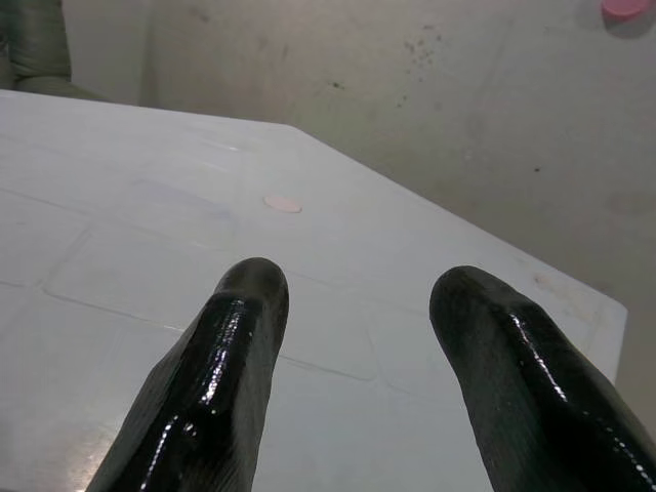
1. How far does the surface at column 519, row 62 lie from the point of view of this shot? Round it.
88 centimetres.
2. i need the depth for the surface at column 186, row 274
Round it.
33 centimetres from the camera.
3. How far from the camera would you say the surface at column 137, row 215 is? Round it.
Looks like 39 centimetres.
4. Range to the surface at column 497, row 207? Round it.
Estimated at 94 centimetres.
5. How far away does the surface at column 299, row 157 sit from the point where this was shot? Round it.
The camera is 77 centimetres from the surface at column 299, row 157.
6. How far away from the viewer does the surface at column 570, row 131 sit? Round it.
Estimated at 86 centimetres.
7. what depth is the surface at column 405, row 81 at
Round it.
101 centimetres from the camera.
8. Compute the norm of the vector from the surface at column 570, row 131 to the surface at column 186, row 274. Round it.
My estimate is 85 centimetres.
